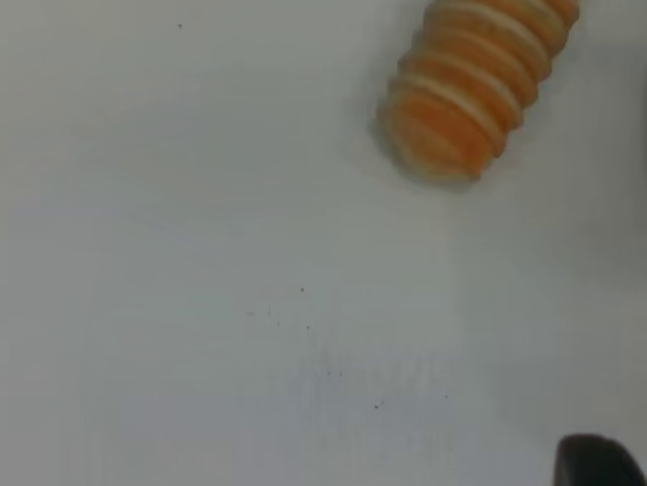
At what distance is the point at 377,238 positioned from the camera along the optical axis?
19.22 inches

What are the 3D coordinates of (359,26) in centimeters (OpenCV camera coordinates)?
(1.8, -10.6, 52.3)

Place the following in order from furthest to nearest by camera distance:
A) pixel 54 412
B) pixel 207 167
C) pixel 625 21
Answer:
1. pixel 625 21
2. pixel 207 167
3. pixel 54 412

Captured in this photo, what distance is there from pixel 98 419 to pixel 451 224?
18.1cm

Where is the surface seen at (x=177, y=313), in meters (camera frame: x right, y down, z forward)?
(-0.064, 0.031, 0.467)

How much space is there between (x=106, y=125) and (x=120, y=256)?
0.207 ft

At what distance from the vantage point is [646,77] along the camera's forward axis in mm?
530

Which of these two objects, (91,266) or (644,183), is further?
(644,183)

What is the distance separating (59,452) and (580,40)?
0.316m

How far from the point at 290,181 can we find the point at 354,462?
0.434 ft

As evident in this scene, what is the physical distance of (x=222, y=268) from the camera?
1.561 ft

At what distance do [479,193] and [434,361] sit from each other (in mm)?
86

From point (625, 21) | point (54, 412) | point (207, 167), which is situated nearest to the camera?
point (54, 412)

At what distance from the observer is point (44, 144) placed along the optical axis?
0.486 metres

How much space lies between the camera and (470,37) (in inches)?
18.88

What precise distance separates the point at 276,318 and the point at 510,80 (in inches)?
5.90

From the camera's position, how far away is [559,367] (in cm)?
47.7

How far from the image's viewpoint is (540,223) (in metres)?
0.499

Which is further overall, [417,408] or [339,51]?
[339,51]

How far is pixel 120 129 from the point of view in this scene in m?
0.492

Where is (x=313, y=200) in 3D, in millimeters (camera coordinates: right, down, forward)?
(-5, -20, 491)

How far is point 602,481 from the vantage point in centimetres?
10.9

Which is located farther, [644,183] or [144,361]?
[644,183]
